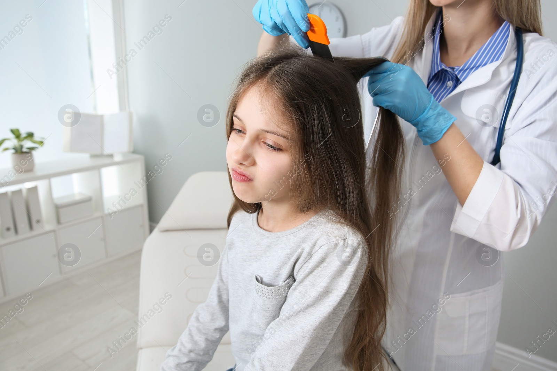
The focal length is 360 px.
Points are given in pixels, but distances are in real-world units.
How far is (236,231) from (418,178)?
0.47 m

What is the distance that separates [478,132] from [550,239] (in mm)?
954

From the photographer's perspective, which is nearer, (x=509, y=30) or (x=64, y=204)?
(x=509, y=30)

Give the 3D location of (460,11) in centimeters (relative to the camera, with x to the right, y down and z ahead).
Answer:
(42, -40, 81)

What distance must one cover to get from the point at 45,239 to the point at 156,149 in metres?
0.98

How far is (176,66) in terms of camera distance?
7.99 ft

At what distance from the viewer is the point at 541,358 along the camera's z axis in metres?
1.60

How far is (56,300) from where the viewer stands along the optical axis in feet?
6.94

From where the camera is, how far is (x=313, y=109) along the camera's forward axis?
2.21ft

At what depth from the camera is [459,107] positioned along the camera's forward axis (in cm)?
86

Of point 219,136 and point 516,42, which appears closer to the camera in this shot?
point 516,42

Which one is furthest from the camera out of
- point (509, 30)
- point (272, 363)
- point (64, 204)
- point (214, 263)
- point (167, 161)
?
point (167, 161)

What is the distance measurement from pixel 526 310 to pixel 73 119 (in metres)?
2.75

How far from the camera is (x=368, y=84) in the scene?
817mm

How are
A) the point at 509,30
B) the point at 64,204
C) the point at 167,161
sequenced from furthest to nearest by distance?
the point at 167,161, the point at 64,204, the point at 509,30

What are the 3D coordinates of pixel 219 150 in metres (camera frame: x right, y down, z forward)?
(-0.39, -0.24, 2.36)

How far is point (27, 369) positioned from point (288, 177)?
1.72 meters

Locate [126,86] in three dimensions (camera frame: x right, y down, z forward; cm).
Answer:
(-122, -79, 285)

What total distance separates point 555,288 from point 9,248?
9.03 feet

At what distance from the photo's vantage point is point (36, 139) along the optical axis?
7.84 ft

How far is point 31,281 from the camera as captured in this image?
2.16 metres

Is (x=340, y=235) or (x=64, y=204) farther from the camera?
(x=64, y=204)

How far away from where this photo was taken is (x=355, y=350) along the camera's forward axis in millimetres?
765
